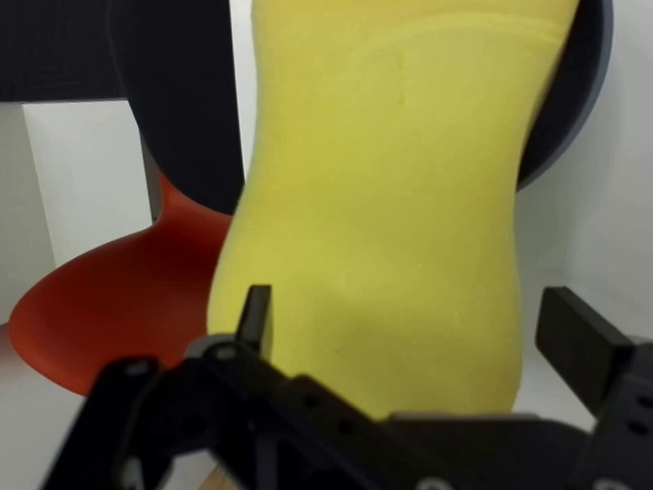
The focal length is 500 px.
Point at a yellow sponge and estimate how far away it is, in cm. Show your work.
Position in the image: (402, 80)
Edge pixels: (250, 174), (512, 213)
Size in the image = √((512 − 250)² + (213 − 174)²) = 265 px
Real size ≈ 10.1 cm
Distance = focal length × real size / size in the image = 500 × 10.1 / 265 = 19.1 cm
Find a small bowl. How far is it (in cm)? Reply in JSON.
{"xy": [577, 82], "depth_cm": 20.2}
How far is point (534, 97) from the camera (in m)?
0.171
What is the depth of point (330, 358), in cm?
18.1
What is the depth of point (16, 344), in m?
0.599
